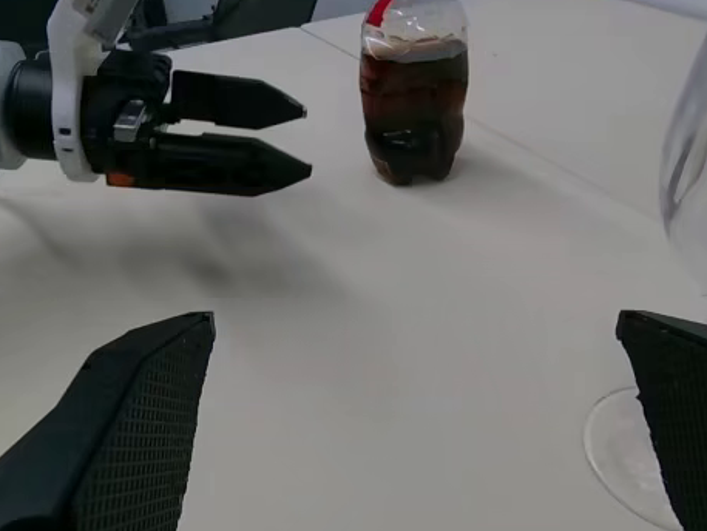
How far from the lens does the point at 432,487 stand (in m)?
0.229

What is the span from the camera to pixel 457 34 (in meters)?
0.367

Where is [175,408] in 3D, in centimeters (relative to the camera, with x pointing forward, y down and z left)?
(8.3, 2.0, 2.4)

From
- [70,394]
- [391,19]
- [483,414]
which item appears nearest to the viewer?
[70,394]

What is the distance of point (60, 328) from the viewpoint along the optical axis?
0.310 m

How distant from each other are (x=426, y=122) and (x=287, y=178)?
0.442 ft

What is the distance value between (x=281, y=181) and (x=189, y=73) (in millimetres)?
100

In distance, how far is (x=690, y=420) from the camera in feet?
0.268

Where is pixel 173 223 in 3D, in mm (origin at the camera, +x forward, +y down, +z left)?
(381, -27, 112)

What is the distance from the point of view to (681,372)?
3.31 inches

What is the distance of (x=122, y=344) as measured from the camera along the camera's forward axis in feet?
0.257

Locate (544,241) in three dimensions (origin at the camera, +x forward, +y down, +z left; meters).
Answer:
(0.354, -0.014, -0.110)

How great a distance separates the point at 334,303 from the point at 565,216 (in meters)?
0.160

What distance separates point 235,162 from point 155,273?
0.332 feet

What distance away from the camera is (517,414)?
10.04 inches

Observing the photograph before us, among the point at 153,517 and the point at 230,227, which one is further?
the point at 230,227

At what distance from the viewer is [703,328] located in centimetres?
8.7

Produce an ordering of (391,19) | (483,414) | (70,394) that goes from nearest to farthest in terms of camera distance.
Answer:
1. (70,394)
2. (483,414)
3. (391,19)

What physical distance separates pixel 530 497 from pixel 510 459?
0.057 feet

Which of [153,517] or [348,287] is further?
[348,287]

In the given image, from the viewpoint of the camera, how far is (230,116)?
0.344m

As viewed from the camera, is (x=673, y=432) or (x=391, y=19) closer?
(x=673, y=432)

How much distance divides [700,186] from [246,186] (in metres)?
0.185
